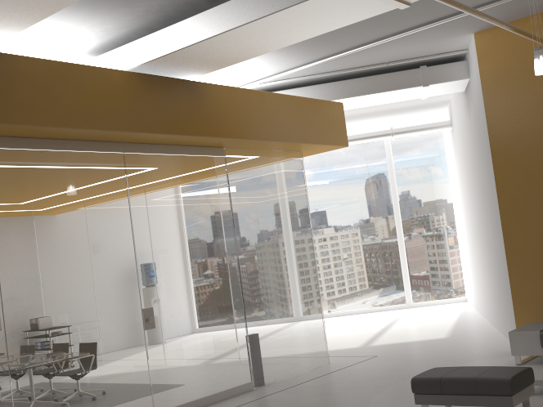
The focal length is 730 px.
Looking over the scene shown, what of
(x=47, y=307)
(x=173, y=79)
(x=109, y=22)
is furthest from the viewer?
(x=173, y=79)

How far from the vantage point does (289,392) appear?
912 cm

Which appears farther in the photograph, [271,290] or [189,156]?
[271,290]

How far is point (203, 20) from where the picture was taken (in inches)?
297

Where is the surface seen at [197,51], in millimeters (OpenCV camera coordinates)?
(-801, -1644, 7925)

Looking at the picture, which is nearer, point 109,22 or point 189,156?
point 109,22

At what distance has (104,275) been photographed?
811cm

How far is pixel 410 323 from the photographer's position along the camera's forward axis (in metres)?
14.9

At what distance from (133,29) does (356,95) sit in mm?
4429

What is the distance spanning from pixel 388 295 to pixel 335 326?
8.48 feet

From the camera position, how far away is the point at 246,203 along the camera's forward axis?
1007 cm

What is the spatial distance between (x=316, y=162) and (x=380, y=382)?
10.3 metres

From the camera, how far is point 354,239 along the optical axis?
60.5 ft

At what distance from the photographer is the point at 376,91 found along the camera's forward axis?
11608 millimetres

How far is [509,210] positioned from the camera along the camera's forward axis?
997 centimetres

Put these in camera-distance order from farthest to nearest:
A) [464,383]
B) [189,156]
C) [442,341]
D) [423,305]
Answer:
[423,305]
[442,341]
[189,156]
[464,383]

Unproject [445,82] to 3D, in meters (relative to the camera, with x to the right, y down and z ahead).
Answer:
(2.75, -1.91, 11.46)

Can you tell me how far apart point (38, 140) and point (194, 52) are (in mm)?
1895

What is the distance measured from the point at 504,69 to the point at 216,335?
533cm

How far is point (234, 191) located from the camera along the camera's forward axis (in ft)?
32.5

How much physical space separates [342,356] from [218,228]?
11.2 ft

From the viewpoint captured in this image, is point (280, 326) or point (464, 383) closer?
point (464, 383)

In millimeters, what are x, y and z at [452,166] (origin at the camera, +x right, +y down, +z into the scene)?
(4223, -867, 16815)
